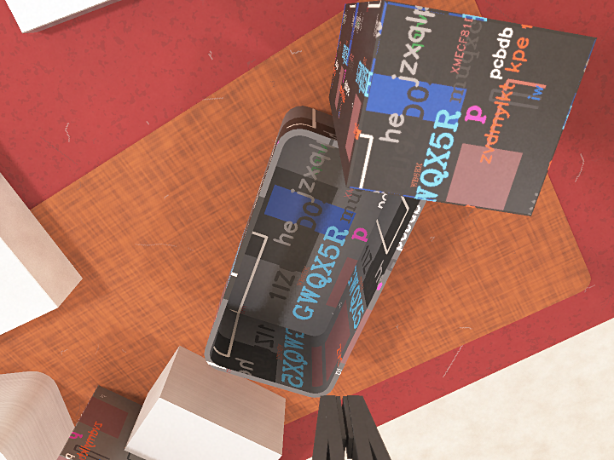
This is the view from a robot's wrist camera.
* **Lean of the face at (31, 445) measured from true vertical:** 0 deg
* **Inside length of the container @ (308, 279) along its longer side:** 14.6 cm
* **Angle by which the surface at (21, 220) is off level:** 90 deg
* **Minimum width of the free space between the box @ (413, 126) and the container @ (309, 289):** 0.9 cm
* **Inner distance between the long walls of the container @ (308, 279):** 7.4 cm
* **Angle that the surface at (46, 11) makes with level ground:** 0 deg
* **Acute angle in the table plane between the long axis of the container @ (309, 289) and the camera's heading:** 19 deg
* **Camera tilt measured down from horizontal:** 66 deg
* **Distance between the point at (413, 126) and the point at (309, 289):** 21.6 cm
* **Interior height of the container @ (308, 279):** 5.8 cm
